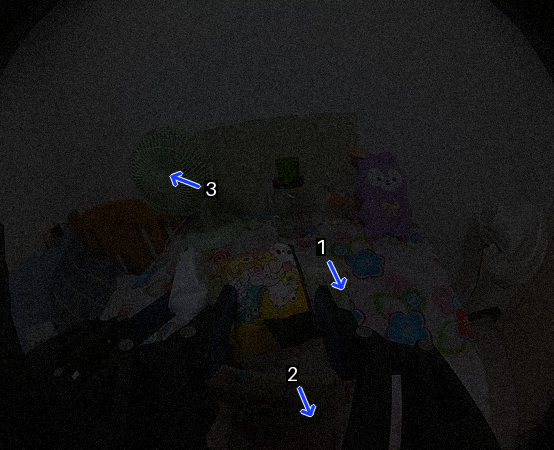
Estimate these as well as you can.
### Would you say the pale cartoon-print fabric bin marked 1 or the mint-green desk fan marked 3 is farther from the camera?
the mint-green desk fan

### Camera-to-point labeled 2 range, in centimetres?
approx. 18.8 cm

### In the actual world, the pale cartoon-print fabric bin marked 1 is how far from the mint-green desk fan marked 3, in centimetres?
approx. 36.8 cm

